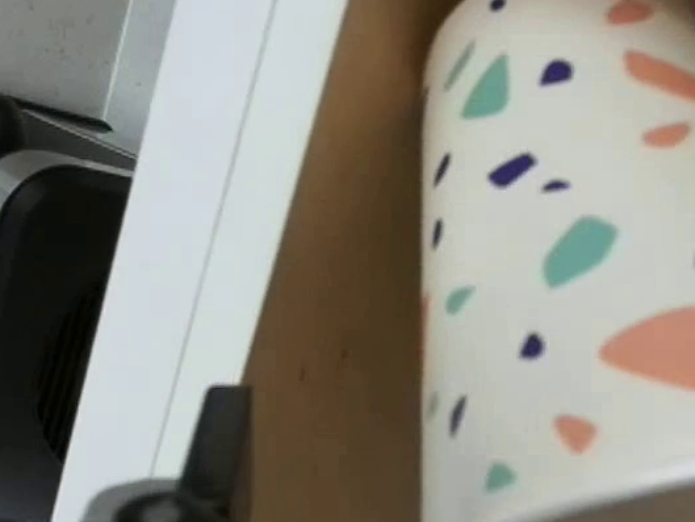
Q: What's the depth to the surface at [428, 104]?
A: Around 7.8 inches
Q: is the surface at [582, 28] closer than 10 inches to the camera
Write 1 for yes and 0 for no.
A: 1
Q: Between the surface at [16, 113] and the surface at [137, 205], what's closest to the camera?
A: The surface at [137, 205]
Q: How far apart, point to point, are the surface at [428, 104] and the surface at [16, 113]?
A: Around 15.5 inches
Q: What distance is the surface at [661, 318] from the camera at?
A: Around 5.0 inches
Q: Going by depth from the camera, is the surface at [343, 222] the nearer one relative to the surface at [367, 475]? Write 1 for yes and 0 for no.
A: 1
